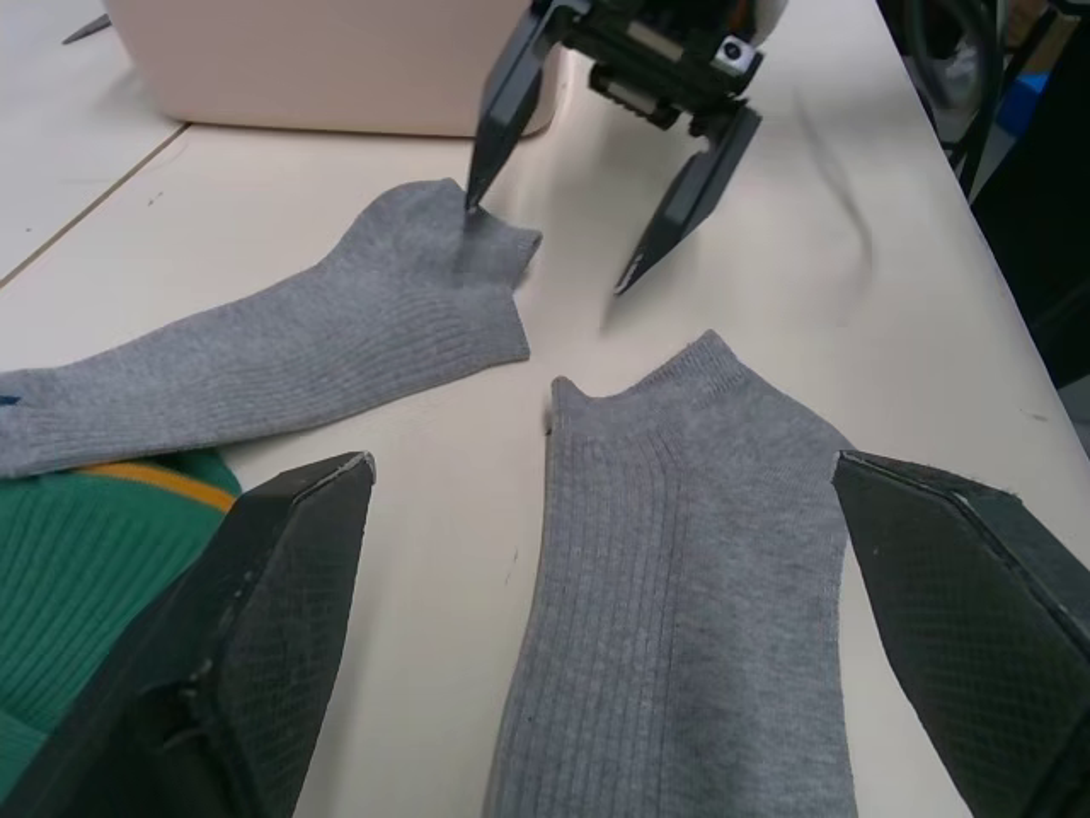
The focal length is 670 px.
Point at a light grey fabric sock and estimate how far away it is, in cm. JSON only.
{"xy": [675, 689], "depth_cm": 15.6}
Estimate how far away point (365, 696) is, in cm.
16.1
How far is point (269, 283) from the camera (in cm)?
26.7
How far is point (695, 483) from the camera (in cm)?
19.8
